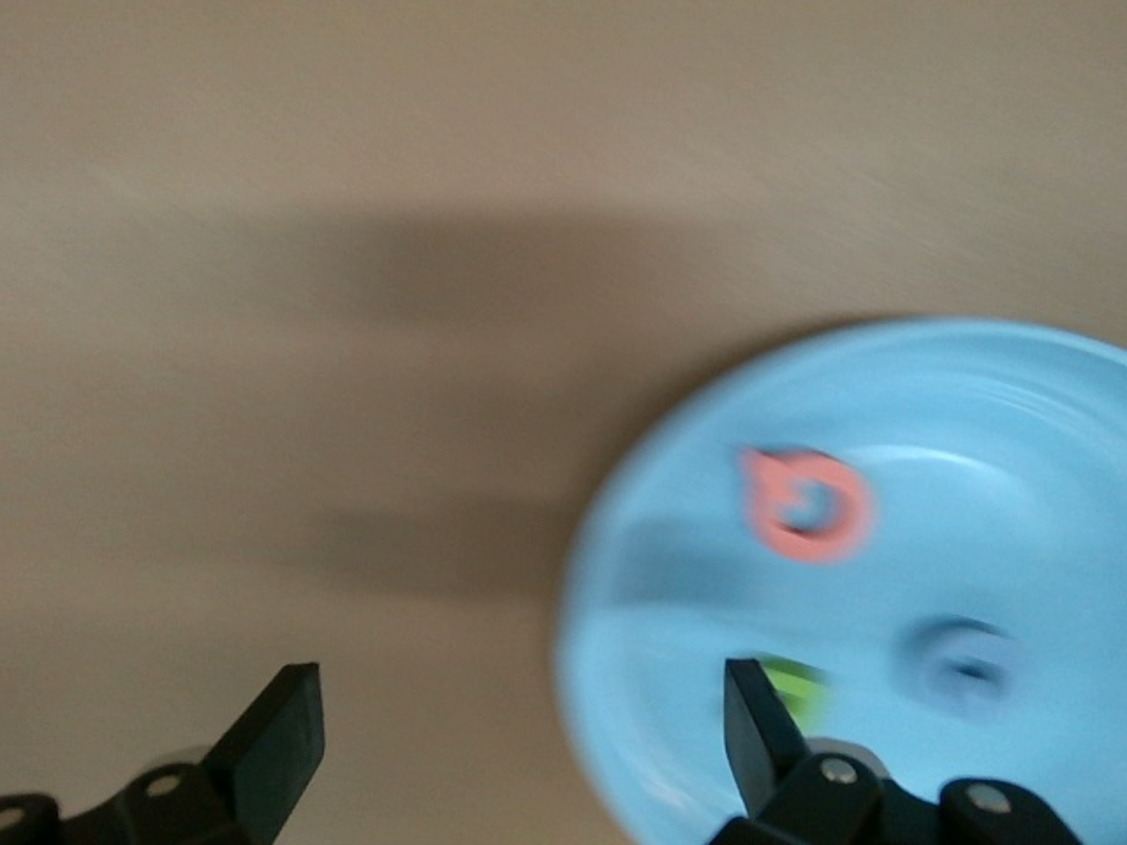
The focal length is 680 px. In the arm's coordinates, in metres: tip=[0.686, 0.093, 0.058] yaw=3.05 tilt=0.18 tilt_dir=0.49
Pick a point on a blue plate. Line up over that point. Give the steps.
Blue plate: at (883, 511)
Spot straight below the gripper: (560, 570)
Offset right in the image ≈ 0.096 m
Offset up in the image ≈ 0.025 m
Image right, in the arm's axes = (cos(yaw), sin(yaw)) = (cos(3.05), sin(3.05)) = (-0.996, 0.091)
Image up, in the arm's axes = (-sin(yaw), cos(yaw)) = (-0.091, -0.996)
Move = offset right * image right + offset up * image up = 0.096 * (-0.996, 0.091) + 0.025 * (-0.091, -0.996) = (-0.098, -0.016) m
Target = tip + move = (0.686, 0.093) + (-0.098, -0.016) = (0.588, 0.077) m
Length of the move = sqrt((-0.098)^2 + (-0.016)^2) = 0.099 m
Already lined up (within 0.02 m)? 0.099 >= 0.02, so no
